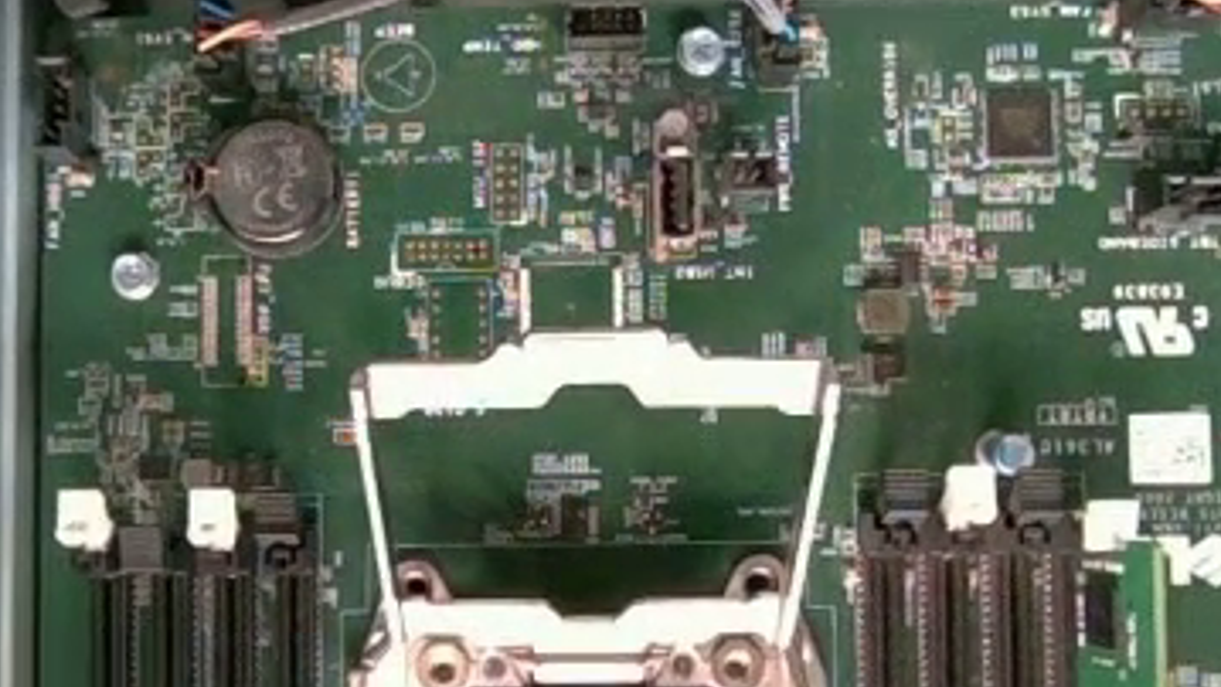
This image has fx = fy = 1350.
Q1. What does the coin battery measure across? (Unit: metres)
A1. 0.021 meters

